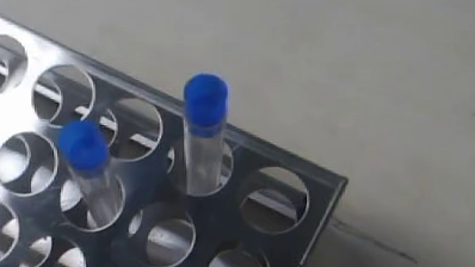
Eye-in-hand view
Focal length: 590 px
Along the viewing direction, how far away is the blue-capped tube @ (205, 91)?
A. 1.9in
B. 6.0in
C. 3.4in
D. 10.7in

B

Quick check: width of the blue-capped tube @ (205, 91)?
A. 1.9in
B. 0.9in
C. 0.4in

C

